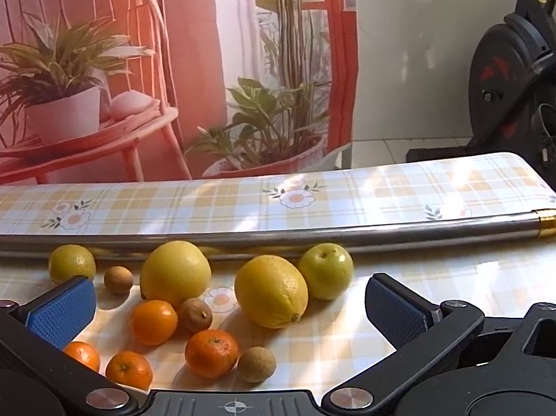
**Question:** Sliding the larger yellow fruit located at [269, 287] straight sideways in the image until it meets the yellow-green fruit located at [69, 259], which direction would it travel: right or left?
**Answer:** left

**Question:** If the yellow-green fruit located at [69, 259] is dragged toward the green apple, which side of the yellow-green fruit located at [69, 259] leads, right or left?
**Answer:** right

